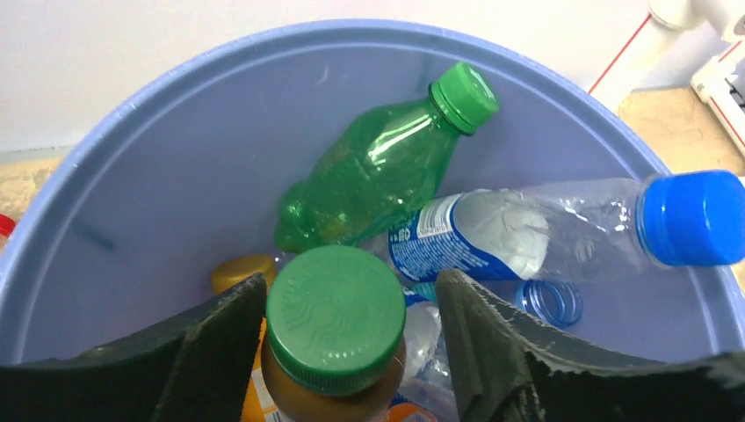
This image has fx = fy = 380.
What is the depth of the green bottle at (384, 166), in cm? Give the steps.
Physical span ≈ 5.8 cm
Edges: (346, 130), (425, 204)
Span in the image = √((425 - 346)² + (204 - 130)²) = 108 px
Depth = focal length · physical span / span in the image = 380 · 5.8 / 108 = 20.4 cm
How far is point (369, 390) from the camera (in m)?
0.113
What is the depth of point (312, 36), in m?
0.173
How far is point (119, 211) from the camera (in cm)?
15.0
